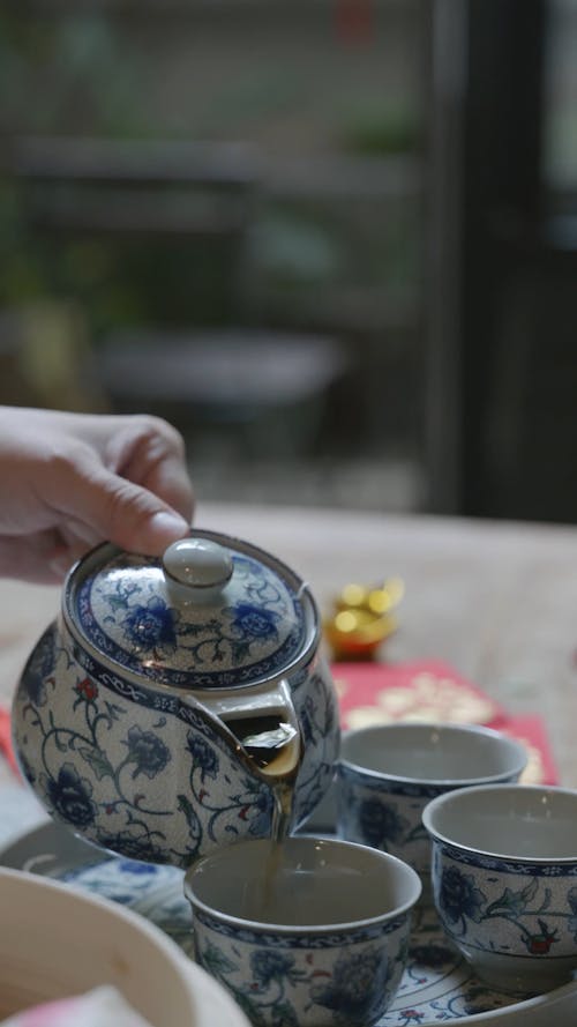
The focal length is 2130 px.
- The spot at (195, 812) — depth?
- 0.683m
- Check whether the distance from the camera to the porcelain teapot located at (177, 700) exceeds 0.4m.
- Yep
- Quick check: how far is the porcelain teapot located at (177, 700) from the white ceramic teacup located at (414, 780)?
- 0.100m
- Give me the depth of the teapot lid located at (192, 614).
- 0.705m
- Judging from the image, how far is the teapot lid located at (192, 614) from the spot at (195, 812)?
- 0.067m
